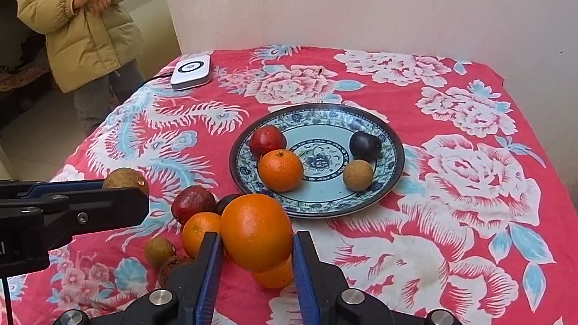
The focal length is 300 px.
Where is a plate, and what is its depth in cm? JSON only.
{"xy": [390, 177], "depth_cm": 21.6}
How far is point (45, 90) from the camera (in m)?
2.373
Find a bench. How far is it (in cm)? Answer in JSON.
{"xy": [478, 274], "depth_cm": 14.9}
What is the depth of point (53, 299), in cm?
18.1
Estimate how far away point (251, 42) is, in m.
0.490
